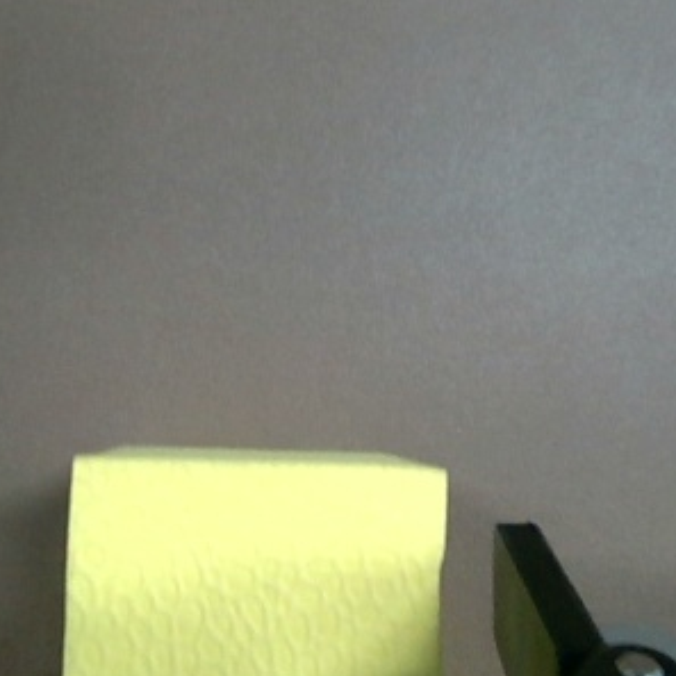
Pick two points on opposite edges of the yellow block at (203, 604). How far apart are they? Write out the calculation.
True size ≈ 5.8 cm
Edge pixels: (67, 604), (438, 604)
Apparent size = 438 - 67 = 371 px
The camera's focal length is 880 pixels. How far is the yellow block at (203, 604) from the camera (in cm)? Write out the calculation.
Distance = focal length * true size / apparent size = 880 * 5.8 / 371 = 13.8 cm
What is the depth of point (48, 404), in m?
0.203
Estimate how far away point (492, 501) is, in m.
0.203
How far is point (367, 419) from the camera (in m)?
0.206
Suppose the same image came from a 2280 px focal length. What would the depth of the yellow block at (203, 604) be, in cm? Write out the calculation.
Distance = focal length * true size / apparent size = 2280 * 5.8 / 371 = 35.6 cm
